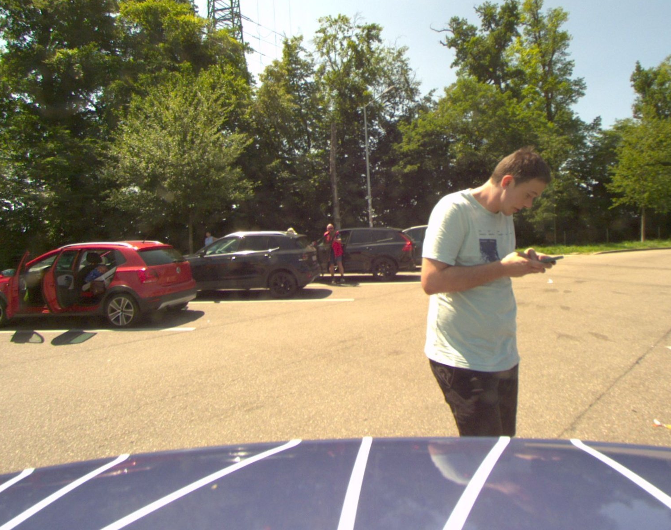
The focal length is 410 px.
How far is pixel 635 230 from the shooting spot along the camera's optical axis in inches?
1387

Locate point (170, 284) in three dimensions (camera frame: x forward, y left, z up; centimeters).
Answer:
(767, 294, -33)

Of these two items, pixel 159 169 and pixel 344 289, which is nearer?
pixel 344 289

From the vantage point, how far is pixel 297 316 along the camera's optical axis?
27.1 feet

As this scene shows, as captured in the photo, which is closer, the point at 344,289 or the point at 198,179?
the point at 344,289

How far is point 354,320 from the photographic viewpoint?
7623 mm

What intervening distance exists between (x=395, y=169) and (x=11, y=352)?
21898 millimetres

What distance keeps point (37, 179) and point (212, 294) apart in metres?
21.1

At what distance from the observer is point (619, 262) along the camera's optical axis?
1578cm

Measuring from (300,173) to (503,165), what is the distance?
13.0 meters

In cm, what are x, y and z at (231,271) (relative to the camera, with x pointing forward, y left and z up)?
(979, 237, -14)

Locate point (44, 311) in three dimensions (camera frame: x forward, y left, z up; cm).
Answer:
(825, 545, -85)

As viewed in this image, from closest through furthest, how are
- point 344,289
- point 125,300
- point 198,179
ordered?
point 125,300, point 344,289, point 198,179

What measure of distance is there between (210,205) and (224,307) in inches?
295

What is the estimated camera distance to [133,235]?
21.8 metres

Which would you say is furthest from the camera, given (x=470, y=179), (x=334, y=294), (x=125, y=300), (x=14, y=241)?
(x=470, y=179)

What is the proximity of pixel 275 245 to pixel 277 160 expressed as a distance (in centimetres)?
1689

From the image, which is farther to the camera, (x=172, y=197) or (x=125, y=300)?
(x=172, y=197)

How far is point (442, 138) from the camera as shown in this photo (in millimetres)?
29499

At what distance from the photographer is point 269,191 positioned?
2334 centimetres

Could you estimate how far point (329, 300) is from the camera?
9.92 metres

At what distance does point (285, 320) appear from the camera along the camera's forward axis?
798 centimetres

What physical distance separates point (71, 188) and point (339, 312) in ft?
64.2
